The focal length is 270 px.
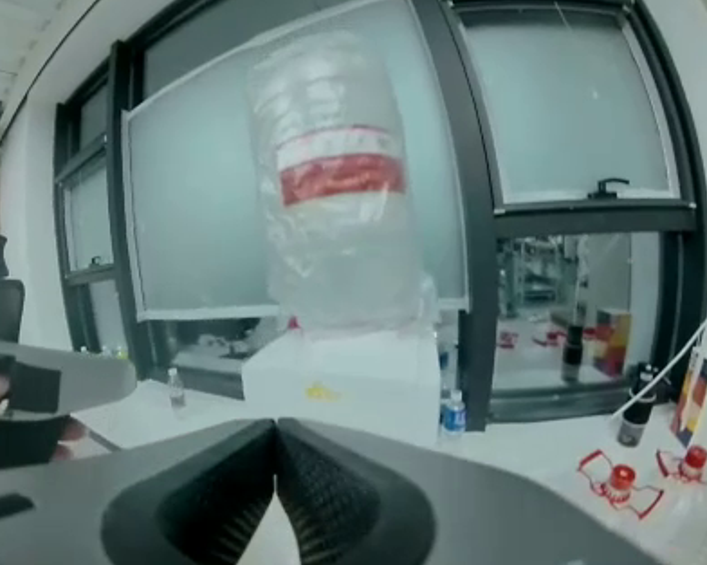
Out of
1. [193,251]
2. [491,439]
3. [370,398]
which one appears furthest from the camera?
[193,251]

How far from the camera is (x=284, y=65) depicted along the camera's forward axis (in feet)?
1.11

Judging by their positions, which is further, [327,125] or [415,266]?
[415,266]

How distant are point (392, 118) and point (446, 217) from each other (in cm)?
56.1

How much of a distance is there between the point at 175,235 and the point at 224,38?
1049 mm

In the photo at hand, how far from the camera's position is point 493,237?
2.630 feet

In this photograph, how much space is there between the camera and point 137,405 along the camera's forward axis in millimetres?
943

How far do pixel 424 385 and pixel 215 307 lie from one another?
104.4 cm

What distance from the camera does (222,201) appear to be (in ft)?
3.38

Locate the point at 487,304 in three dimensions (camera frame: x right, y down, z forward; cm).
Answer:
(40.6, 6.3, 82.8)

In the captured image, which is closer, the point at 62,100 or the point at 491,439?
the point at 491,439

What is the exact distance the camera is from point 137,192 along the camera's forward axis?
3.659 ft

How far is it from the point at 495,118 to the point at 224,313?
1.27 metres

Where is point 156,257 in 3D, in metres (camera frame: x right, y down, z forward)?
(-0.989, -0.136, 1.139)

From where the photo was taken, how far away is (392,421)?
346 mm

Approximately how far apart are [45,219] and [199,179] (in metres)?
1.51

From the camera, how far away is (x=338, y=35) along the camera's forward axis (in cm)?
34.3

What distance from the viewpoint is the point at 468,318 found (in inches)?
35.53

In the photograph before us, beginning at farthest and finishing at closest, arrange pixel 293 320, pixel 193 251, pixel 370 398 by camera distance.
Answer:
pixel 193 251, pixel 293 320, pixel 370 398

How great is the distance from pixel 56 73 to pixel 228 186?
1789mm

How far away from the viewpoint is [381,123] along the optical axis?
1.234ft

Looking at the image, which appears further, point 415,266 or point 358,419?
point 415,266

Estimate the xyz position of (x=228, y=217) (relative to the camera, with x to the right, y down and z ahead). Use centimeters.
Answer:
(-51.1, -27.8, 103.5)
